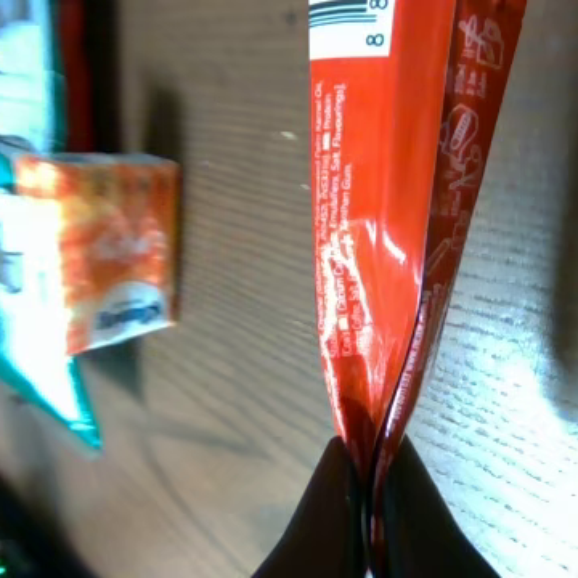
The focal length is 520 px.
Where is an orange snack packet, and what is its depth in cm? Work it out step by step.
Location: (103, 195)
Endpoints: (97, 154), (97, 345)
Span in the image = 345 − 154 = 191 px
Real span ≈ 7.4 cm
Distance from the camera = focal length × real span ÷ span in the image = 520 × 7.4 ÷ 191 = 20.1 cm
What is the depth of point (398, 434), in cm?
7.2
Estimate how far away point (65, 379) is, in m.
0.239
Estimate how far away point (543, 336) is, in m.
0.133
